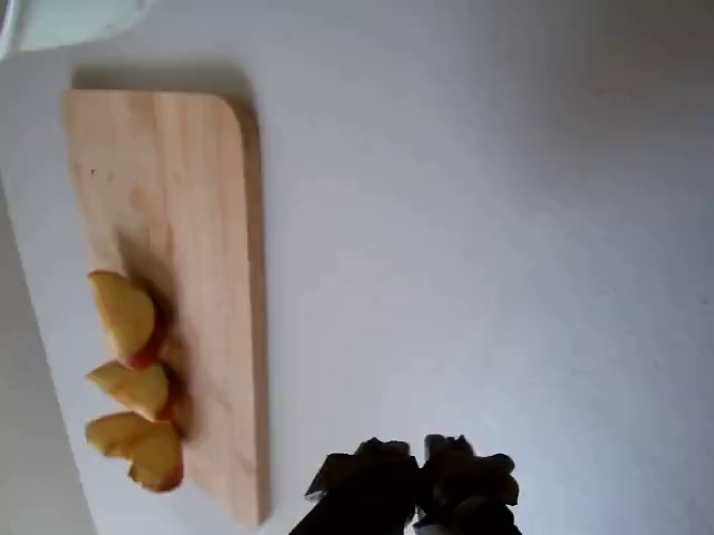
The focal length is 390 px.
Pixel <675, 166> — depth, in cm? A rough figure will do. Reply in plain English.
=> I'd say 9 cm.
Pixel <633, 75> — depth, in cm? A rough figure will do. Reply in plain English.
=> I'd say 9 cm.
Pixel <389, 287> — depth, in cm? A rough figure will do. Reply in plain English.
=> I'd say 14 cm.
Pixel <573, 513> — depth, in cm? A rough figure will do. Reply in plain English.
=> I'd say 13 cm.
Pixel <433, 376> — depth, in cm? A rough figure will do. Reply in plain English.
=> I'd say 14 cm.
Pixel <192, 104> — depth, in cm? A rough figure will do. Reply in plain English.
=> I'd say 16 cm.
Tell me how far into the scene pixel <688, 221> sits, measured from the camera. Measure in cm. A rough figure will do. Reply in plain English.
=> That's 9 cm.
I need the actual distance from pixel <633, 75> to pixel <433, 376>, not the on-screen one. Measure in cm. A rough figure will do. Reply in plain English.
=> Estimated: 10 cm.
